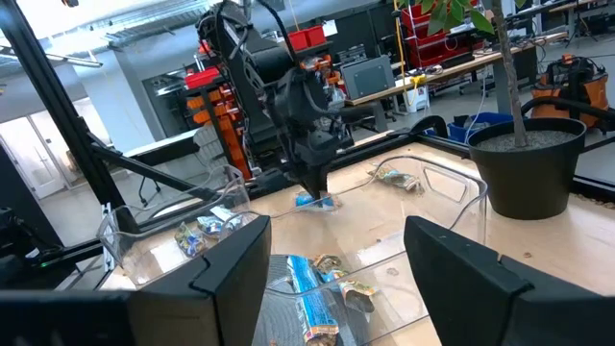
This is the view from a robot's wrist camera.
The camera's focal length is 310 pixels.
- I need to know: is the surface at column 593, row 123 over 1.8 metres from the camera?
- Yes
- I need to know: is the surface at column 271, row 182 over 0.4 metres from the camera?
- Yes
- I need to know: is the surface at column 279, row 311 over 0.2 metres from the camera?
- Yes
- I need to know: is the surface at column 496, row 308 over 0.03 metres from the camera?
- Yes
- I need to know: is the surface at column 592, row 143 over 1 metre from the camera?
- Yes
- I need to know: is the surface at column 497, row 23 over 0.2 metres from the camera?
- Yes
